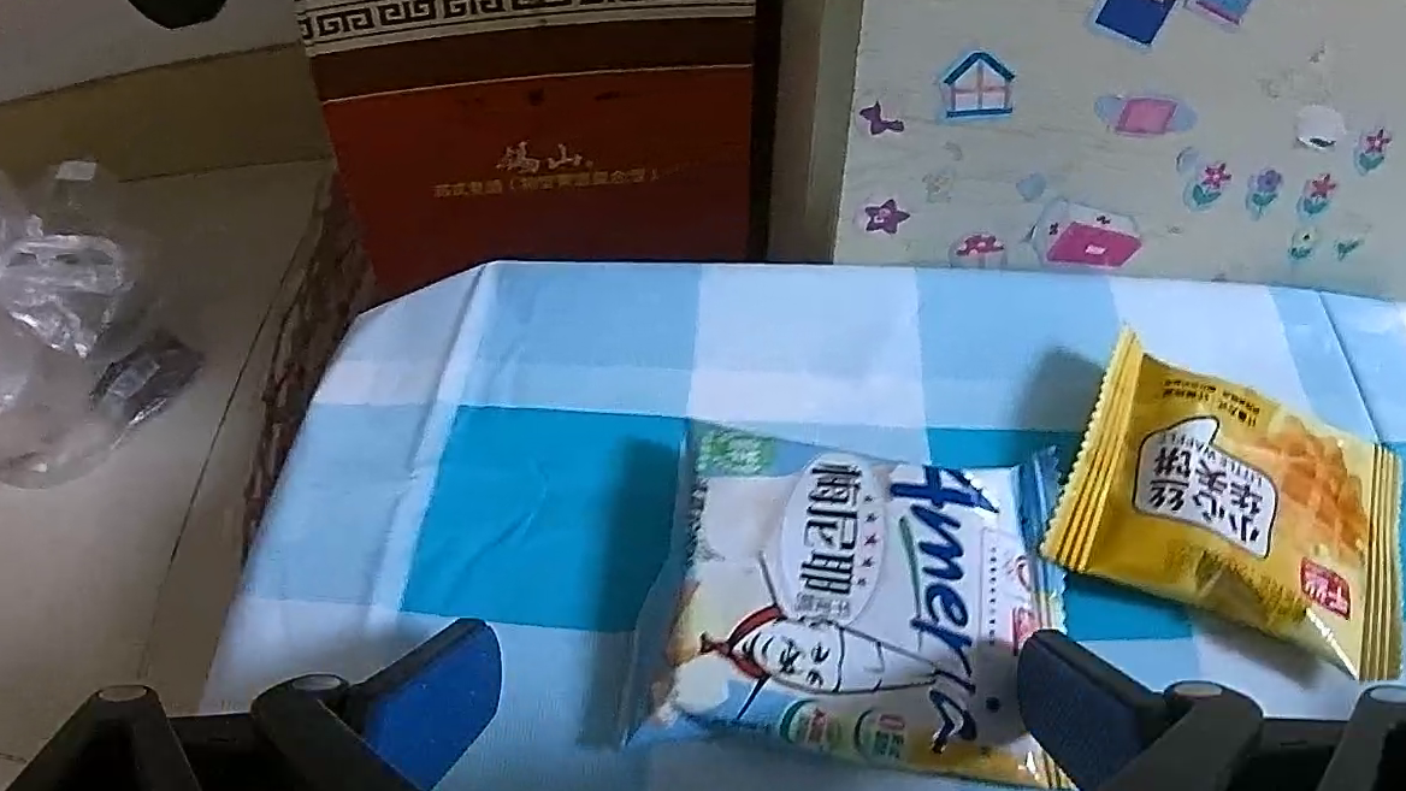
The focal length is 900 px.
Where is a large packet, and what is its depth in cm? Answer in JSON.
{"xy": [844, 603], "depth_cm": 15.7}
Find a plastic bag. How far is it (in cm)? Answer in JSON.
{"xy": [54, 354], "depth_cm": 43.8}
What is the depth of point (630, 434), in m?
0.200
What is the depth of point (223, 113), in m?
0.684
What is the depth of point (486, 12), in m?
0.347
